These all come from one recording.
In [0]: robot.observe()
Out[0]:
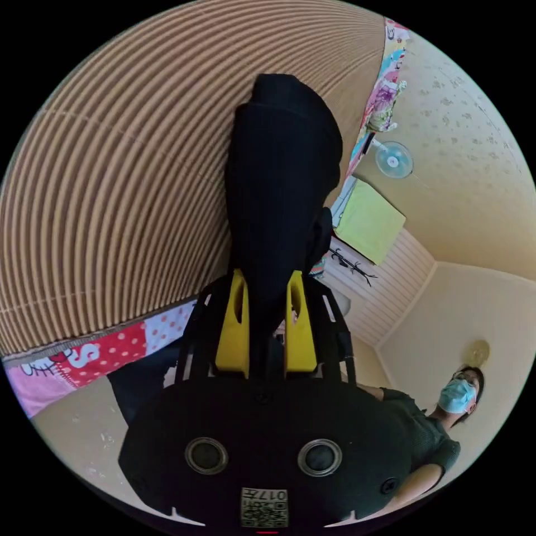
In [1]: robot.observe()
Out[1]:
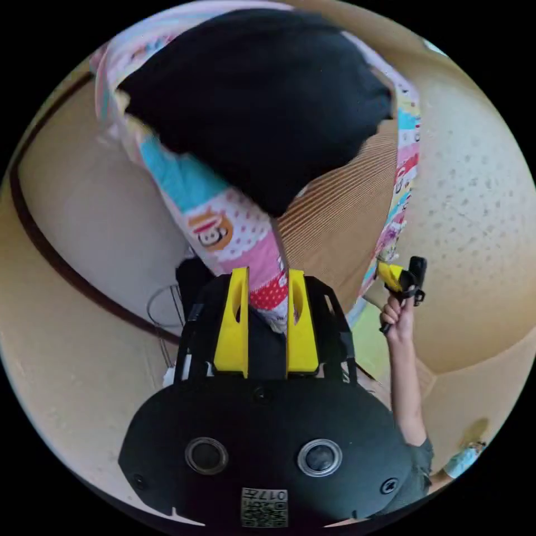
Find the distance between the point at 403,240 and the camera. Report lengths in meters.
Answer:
1.36 meters
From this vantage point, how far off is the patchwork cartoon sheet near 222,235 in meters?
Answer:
0.25 meters
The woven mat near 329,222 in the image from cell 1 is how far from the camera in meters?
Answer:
0.44 meters
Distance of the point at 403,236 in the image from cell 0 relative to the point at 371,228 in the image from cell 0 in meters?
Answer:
0.69 meters
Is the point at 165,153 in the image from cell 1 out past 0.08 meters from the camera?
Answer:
yes
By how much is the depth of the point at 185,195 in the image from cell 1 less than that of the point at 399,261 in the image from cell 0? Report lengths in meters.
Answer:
1.94 meters
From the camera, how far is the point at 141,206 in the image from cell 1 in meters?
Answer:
0.54 meters
